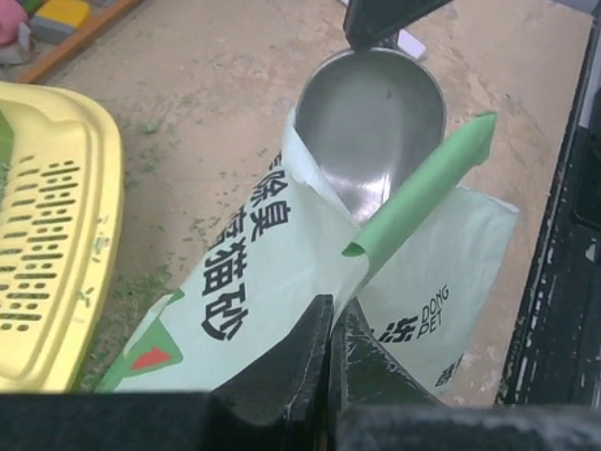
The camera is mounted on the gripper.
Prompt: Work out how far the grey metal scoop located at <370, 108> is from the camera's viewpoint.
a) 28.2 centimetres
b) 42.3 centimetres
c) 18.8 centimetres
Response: a)

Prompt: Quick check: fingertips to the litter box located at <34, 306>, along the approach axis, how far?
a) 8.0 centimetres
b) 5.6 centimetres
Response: a)

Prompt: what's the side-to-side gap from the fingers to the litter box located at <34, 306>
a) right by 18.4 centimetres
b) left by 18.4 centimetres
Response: b)

